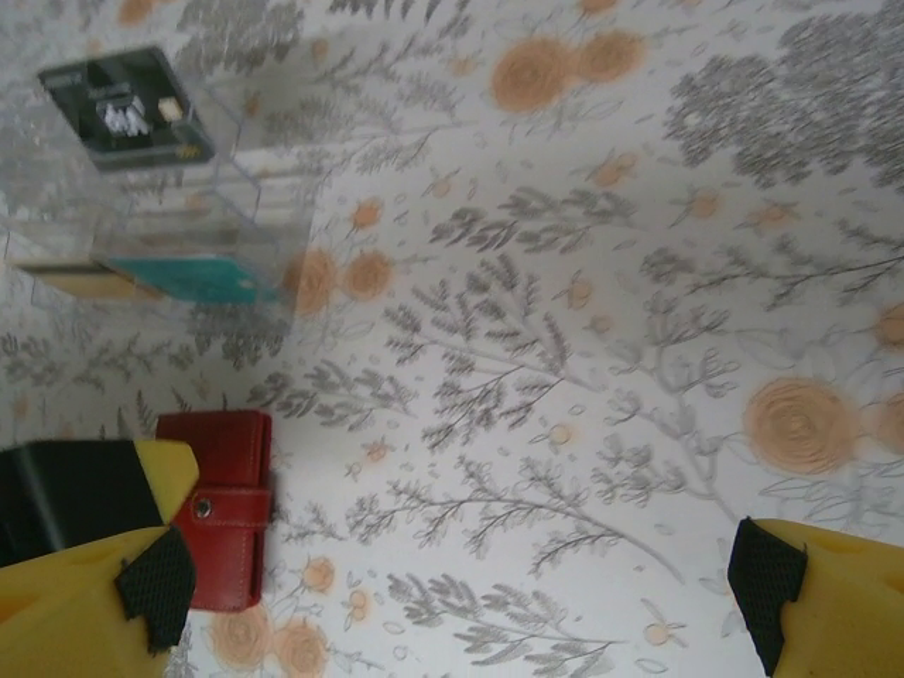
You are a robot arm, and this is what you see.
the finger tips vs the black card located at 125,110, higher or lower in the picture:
Lower.
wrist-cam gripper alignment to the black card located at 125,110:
16.7 cm to the left; 5.9 cm up.
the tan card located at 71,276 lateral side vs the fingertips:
Left.
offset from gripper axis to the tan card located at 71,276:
24.7 cm to the left; 4.0 cm down.
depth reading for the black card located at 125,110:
27.5 cm.
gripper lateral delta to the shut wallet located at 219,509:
12.4 cm to the left.
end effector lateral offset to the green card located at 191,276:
14.9 cm to the left.
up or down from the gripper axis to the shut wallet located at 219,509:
Down.
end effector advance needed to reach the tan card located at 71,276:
26.8 cm.
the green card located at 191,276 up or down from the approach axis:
Down.
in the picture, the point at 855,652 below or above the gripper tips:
Below.
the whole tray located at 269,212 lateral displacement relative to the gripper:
11.8 cm to the left.
